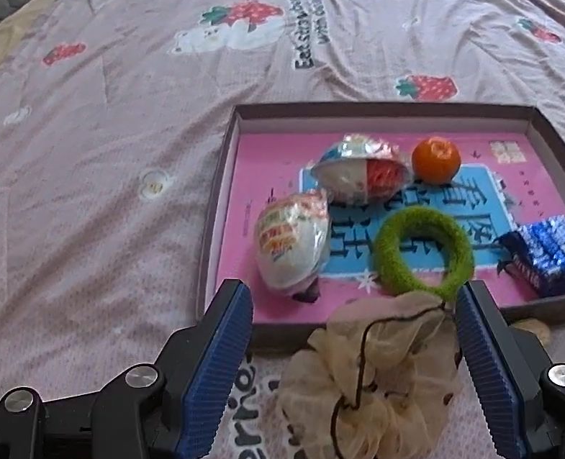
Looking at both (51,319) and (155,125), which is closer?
(51,319)

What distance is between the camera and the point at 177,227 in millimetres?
336

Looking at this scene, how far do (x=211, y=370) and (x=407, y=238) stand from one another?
250 mm

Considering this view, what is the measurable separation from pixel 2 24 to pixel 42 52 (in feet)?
0.838

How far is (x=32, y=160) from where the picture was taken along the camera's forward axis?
39.1 centimetres

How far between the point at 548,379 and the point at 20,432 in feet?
0.323

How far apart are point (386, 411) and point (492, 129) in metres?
0.309

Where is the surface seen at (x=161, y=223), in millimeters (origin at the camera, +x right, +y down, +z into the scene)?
(-94, -3, 338)

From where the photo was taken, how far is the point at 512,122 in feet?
1.274

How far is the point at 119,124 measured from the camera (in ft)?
1.388

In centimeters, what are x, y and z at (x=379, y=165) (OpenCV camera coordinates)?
(6.9, -4.5, 30.7)

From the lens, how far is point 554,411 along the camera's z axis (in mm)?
67

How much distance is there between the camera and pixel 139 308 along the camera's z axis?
29.1 centimetres

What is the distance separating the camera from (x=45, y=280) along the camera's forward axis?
0.302 metres

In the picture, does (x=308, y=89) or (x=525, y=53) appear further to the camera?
(x=525, y=53)

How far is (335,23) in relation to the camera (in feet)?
1.815

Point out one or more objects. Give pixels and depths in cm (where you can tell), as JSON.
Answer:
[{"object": "tangerine", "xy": [435, 160], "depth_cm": 33.5}, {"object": "green hair ring", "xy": [421, 251]}, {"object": "blue packet", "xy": [549, 257], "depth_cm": 26.1}, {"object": "beige scrunchie", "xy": [376, 390], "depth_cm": 21.0}]
